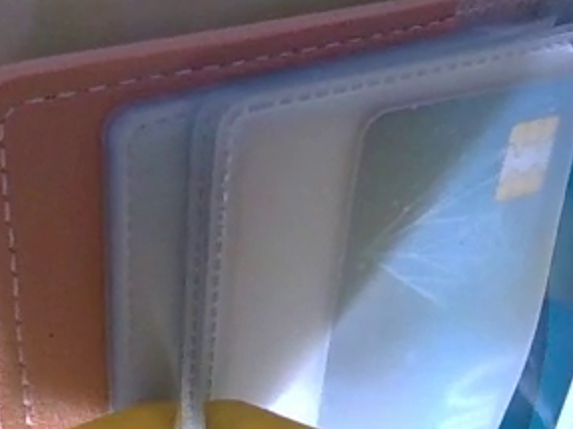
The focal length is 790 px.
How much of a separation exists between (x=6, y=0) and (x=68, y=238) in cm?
2.4

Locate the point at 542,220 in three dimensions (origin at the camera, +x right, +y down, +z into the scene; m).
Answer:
(0.034, 0.001, 0.111)

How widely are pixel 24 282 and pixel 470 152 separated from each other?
0.176ft

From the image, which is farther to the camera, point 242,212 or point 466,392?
point 466,392

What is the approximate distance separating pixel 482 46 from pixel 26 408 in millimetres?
65

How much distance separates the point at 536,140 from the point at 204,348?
49 millimetres

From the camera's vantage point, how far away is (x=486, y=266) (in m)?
0.11

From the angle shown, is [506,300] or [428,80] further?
[506,300]

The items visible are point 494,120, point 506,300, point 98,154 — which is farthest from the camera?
point 506,300

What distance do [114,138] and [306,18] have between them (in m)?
0.03

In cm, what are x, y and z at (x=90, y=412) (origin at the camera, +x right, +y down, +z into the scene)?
(-2.2, 2.2, 8.9)

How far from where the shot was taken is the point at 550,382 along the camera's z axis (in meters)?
0.14

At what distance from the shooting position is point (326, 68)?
8.3 centimetres

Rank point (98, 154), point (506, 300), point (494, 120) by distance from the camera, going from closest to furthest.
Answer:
point (98, 154) → point (494, 120) → point (506, 300)

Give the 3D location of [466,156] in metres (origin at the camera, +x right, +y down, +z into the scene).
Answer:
(0.021, -0.007, 0.097)

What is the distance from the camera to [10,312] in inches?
3.08

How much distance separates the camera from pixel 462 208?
0.331ft

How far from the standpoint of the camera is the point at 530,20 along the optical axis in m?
0.10

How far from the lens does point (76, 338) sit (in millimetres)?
83

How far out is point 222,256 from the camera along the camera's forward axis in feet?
0.28

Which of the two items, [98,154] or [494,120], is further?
[494,120]

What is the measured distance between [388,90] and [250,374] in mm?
37

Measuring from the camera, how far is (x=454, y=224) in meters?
0.10
